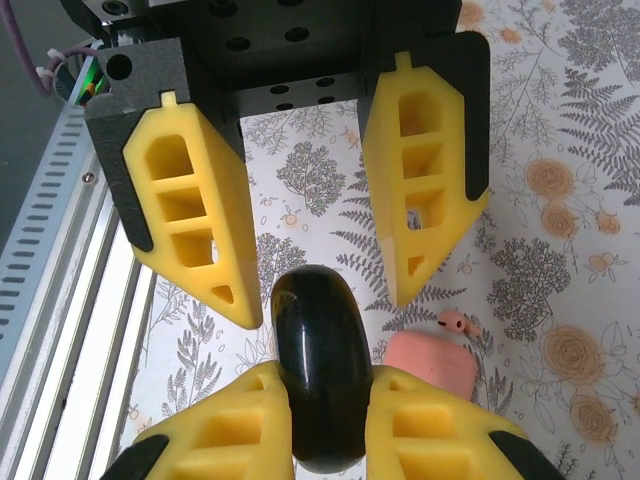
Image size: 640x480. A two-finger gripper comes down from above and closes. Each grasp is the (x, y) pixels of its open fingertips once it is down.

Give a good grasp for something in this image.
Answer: [[436, 342], [459, 302]]

